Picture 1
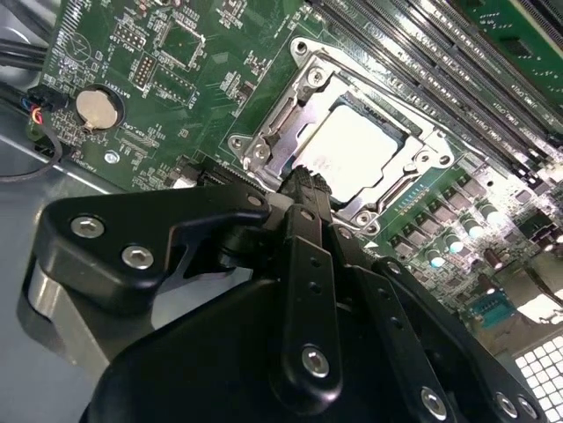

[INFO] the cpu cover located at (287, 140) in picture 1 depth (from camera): 173 millimeters
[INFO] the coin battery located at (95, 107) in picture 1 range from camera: 168 millimeters
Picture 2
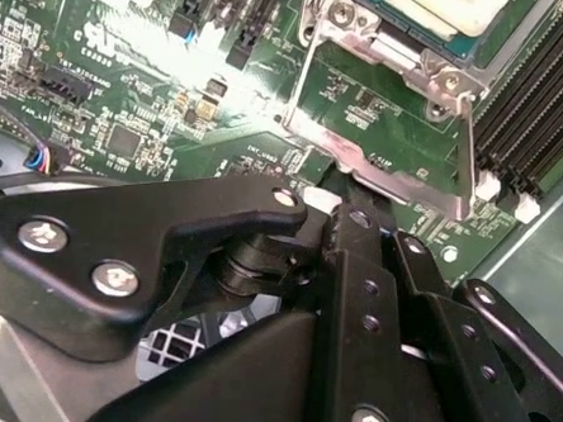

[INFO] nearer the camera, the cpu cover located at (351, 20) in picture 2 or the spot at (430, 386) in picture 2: The spot at (430, 386) in picture 2
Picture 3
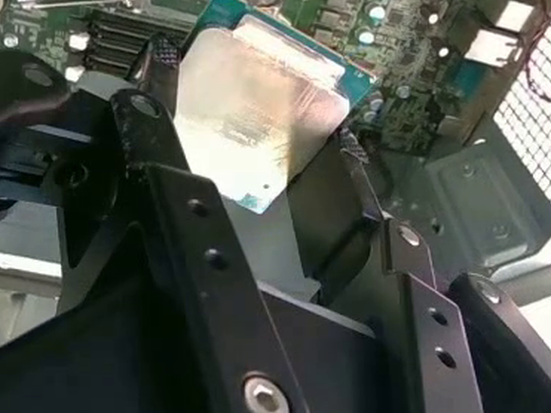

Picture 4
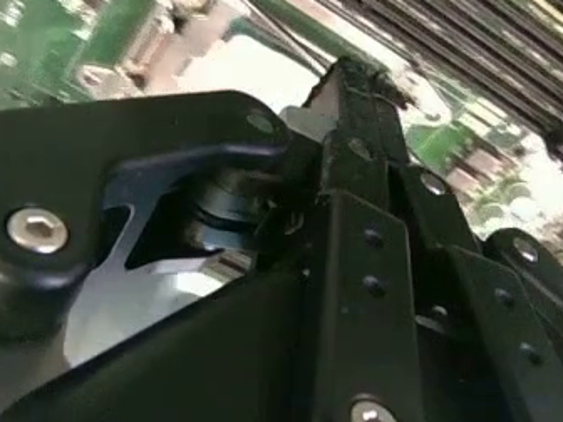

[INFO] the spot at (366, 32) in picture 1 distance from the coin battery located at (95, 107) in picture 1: 131 millimeters
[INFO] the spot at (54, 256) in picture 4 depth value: 71 millimeters
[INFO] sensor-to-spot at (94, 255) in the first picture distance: 66 millimeters
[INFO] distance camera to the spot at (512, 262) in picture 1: 218 millimeters
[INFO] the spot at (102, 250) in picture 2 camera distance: 75 millimeters
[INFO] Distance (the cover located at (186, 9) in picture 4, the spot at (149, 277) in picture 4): 105 millimeters
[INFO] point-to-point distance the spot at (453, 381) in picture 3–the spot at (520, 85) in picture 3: 257 millimeters
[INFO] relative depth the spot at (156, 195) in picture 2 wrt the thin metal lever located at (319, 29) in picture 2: -78 millimeters
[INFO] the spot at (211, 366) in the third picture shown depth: 64 millimeters
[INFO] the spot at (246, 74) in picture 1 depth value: 163 millimeters
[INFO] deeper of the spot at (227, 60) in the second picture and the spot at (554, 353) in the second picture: The spot at (227, 60) in the second picture
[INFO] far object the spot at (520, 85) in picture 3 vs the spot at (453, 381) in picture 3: The spot at (520, 85) in picture 3
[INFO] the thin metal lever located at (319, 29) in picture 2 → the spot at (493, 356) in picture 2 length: 125 millimeters
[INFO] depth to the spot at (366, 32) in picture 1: 149 millimeters
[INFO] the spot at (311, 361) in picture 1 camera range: 63 millimeters
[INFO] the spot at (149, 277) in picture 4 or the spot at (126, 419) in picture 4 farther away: The spot at (149, 277) in picture 4
